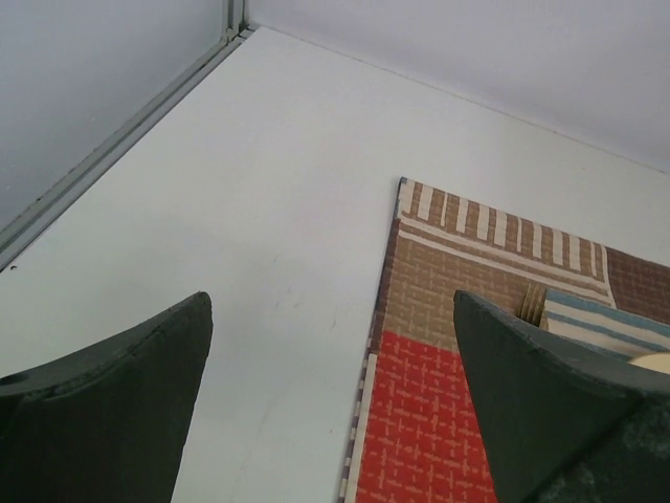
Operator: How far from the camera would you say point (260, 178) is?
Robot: 41.6 cm
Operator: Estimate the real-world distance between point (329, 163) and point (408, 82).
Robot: 25.0 cm
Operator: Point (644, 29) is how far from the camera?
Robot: 51.5 cm
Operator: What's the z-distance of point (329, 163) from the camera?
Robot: 45.3 cm
